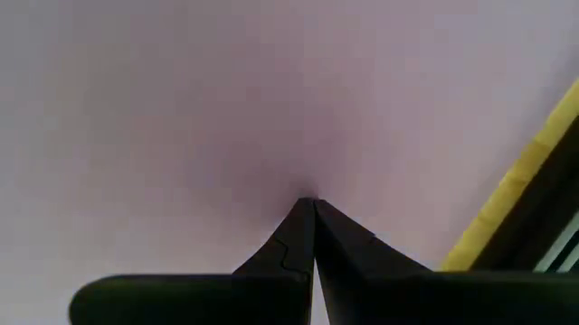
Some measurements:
What's the distance from my viewpoint to the spot at pixel column 104, row 273?
A) 3.4 centimetres
B) 4.9 centimetres
C) 10.3 centimetres
D) 7.1 centimetres
C
The spot at pixel column 431, row 242 closer than 20 centimetres to the lens?
A) Yes
B) No
A
Quick one: the spot at pixel column 118, row 106 nearer the lens than the spot at pixel column 526, row 181?
A) No
B) Yes
B
Can you tell me which is farther away, the spot at pixel column 363, row 174 or the spot at pixel column 22, row 177?
A) the spot at pixel column 363, row 174
B) the spot at pixel column 22, row 177
A
What is the Euclidean distance between the spot at pixel column 22, row 177 and the spot at pixel column 104, row 273?
A) 1.9 centimetres
B) 4.1 centimetres
B
does the spot at pixel column 258, row 188 exceed 5.4 centimetres in distance from the camera
A) Yes
B) No
A
